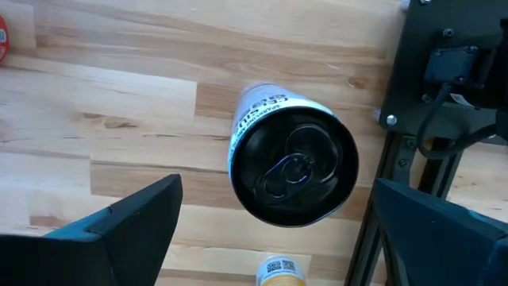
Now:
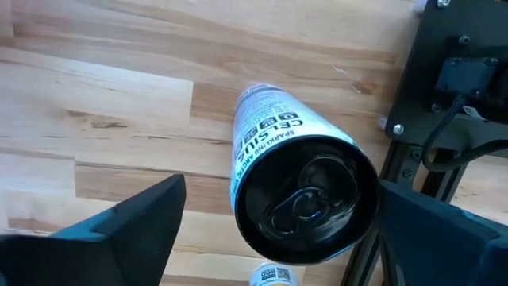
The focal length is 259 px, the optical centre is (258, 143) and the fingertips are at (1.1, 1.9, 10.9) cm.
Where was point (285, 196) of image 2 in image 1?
[274, 162]
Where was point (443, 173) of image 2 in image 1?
[440, 161]
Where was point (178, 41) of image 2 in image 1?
[181, 46]
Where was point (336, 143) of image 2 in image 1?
[316, 113]
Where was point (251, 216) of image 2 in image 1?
[245, 182]
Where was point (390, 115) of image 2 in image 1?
[383, 107]
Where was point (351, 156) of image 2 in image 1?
[332, 126]
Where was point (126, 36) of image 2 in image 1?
[135, 43]
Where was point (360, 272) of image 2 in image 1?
[364, 266]
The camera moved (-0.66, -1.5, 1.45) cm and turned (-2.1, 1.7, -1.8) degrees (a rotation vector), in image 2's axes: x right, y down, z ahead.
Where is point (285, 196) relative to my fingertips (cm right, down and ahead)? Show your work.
Same point in image 1: (274, 162)
Lens distortion: small
Without the rotation = (274, 162) rotated by (2.1, -1.7, 1.8) degrees = (266, 153)
Parallax in y = 153 − 196 = -43 px
Pixels from centre = 153 − 143 = 10 px
Depth = (focal length × move down − pixels from centre × move ahead) ÷ parallax = (259 × (-1.5) − 10 × 1.45) ÷ (-43) = (-388.5 − 14.5) ÷ (-43) = -403 ÷ (-43) = 9.4 cm
Right of the camera = (x − centre x) × depth ÷ focal length = (285 − 258) × 9.4 ÷ 259 = 1.0 cm
Down from the camera = (y − centre y) × depth ÷ focal length = (196 − 143) × 9.4 ÷ 259 = 1.9 cm
From the fingertips = (right, down, depth) − fingertips = (1.0, 1.9, 9.4) − (1.1, 1.9, 10.9) = (-0.1, 0.0, -1.5) cm
Between the fingers? yes
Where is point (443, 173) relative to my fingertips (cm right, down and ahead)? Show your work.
Same point in image 1: (440, 161)
Lens distortion: small
Without the rotation = (440, 161) rotated by (2.1, -1.7, 1.8) degrees = (428, 157)
Parallax in y = 157 − 173 = -16 px
Pixels from centre = 157 − 143 = 14 px
Depth = (focal length × move down − pixels from centre × move ahead) ÷ parallax = (259 × (-1.5) − 14 × 1.45) ÷ (-16) = (-388.5 − 20.3) ÷ (-16) = -408.8 ÷ (-16) = 25.6 cm
Right of the camera ≈ 18.5 cm
Down from the camera ≈ 3.0 cm
From the fingertips = (right, down, depth) − fingertips = (18.5, 3.0, 25.6) − (1.1, 1.9, 10.9) = (17.4, 1.1, 14.7) cm
Between the fingers? no
